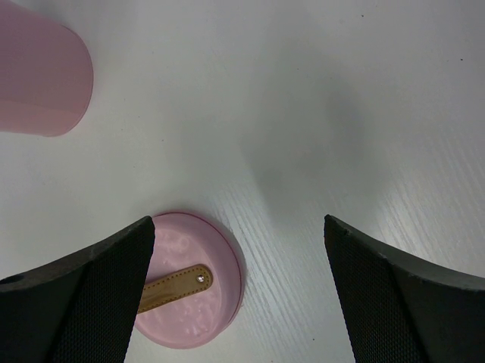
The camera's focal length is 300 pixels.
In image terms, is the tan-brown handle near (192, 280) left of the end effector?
Yes

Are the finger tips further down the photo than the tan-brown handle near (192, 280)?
No

